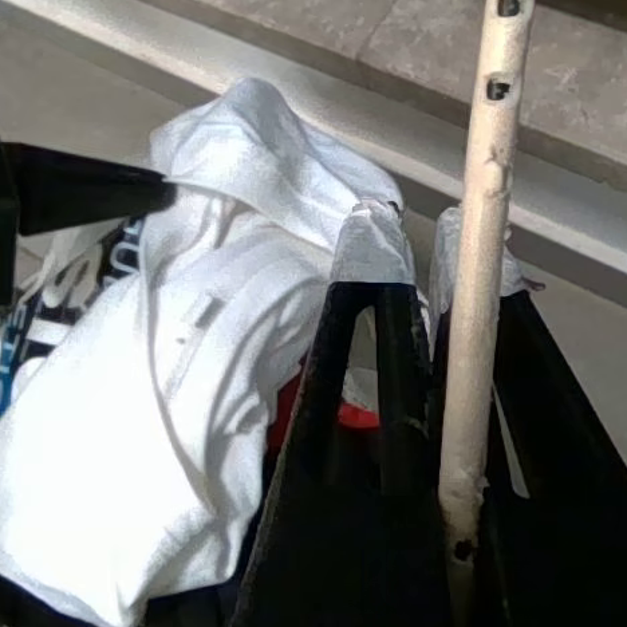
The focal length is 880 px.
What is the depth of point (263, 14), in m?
0.687
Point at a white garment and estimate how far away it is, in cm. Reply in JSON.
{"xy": [102, 509], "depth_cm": 39.8}
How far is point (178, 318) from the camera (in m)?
0.385
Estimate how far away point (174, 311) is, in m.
0.385
